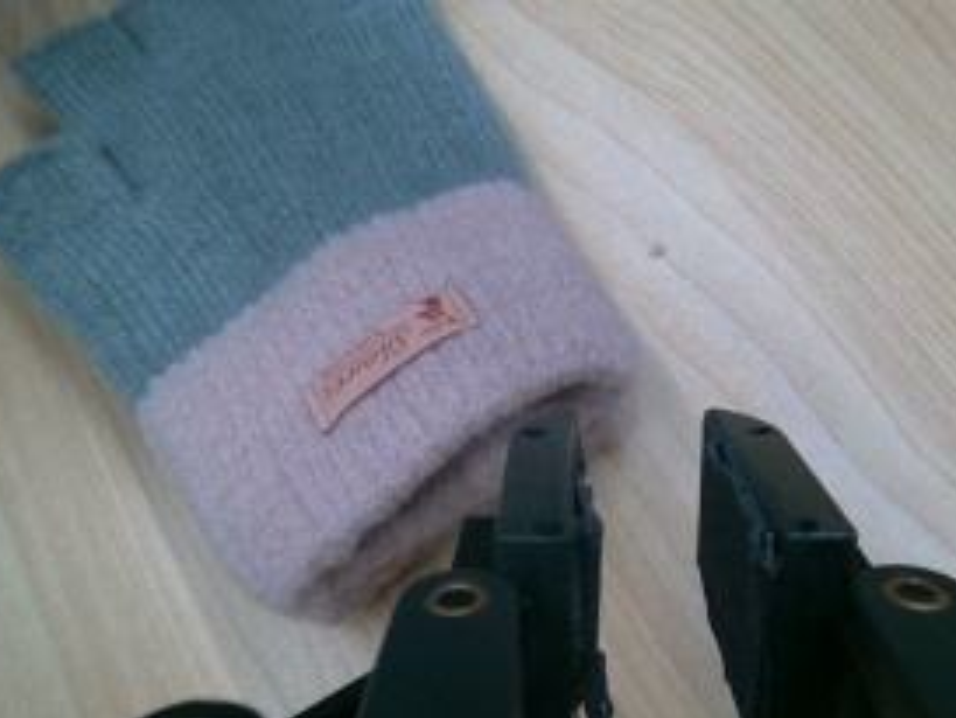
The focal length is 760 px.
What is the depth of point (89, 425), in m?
0.16
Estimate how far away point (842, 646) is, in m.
0.07
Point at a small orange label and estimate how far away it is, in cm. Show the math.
Location: (386, 355)
Endpoints: (310, 409), (463, 298)
Apparent span = √((463 - 310)² + (409 - 298)²) = 189 px
True span ≈ 3.1 cm
Depth = focal length × true span / apparent span = 760 × 3.1 / 189 = 12.5 cm
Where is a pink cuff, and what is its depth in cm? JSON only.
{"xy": [393, 422], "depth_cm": 12.2}
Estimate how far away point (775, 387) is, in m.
0.17
